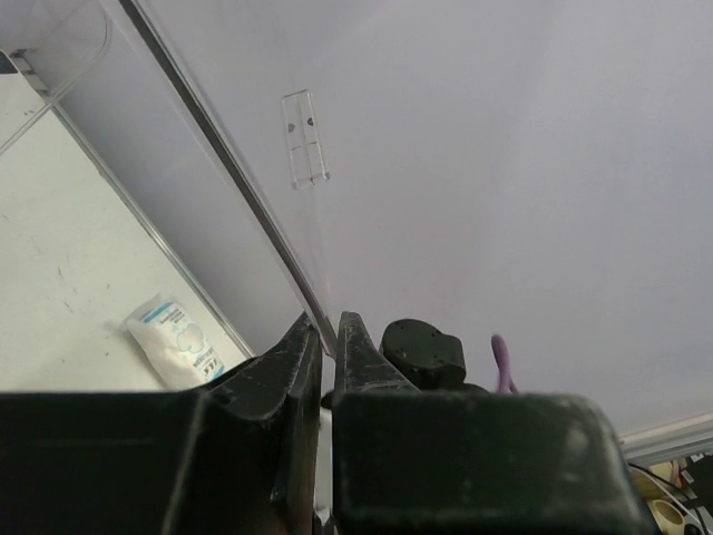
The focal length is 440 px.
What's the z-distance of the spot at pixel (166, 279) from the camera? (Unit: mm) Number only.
653
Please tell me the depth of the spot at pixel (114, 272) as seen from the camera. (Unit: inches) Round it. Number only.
23
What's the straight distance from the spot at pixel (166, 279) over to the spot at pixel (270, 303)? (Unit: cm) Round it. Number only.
18
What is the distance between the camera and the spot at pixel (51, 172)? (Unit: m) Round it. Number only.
0.56
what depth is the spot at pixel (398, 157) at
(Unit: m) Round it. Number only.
0.62
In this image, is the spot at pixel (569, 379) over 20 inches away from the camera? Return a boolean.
True
